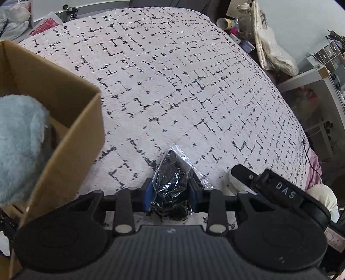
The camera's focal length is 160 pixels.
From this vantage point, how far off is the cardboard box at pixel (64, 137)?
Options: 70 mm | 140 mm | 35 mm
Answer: 70 mm
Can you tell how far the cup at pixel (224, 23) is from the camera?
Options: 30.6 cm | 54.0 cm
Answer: 54.0 cm
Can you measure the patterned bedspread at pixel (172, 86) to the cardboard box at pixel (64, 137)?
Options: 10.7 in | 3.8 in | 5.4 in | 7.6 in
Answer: 7.6 in
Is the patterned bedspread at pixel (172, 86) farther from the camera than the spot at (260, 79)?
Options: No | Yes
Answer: No
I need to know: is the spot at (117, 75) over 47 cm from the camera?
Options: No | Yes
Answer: No
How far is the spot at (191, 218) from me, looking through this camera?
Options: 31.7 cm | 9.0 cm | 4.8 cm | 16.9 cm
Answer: 16.9 cm
